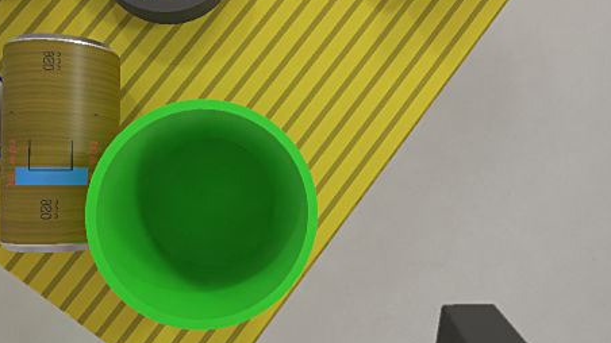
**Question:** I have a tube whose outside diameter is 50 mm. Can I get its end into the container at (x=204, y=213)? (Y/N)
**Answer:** Y

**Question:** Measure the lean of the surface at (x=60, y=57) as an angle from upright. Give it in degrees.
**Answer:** 75

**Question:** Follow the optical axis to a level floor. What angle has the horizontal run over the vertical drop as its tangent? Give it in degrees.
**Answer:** 10

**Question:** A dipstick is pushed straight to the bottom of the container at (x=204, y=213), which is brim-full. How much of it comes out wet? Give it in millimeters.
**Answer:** 111

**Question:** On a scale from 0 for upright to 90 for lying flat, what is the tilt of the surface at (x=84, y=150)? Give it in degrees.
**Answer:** 51

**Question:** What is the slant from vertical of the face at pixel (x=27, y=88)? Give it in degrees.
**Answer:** 75

